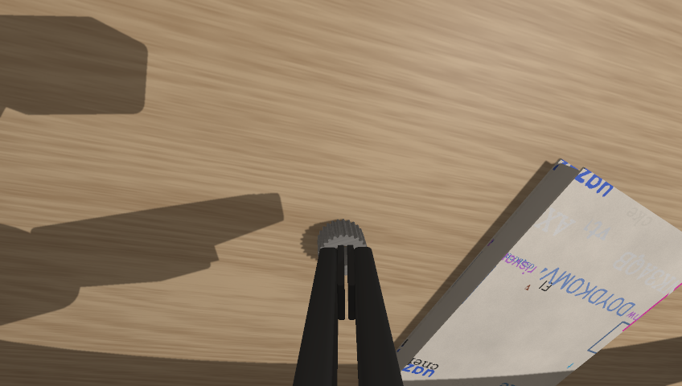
What distance separates the surface at (667,251) from the book at (547,288)? Answer: about 7.6 centimetres
What's the camera depth reading for the book at (547,288)? Answer: about 17.4 centimetres
Calculate the distance from the gear at (341,236) to the surface at (657,22). Answer: about 17.9 centimetres
Find the distance between the gear at (341,236) and the camera. Answer: about 14.1 centimetres
What distance separates the surface at (657,22) from the camera? Answer: about 12.7 centimetres
What is the distance between the camera and the surface at (370,210)? Answer: about 15.4 centimetres
Give the 3D distance separating the surface at (587,159) and the surface at (34,170). Answer: about 28.2 centimetres
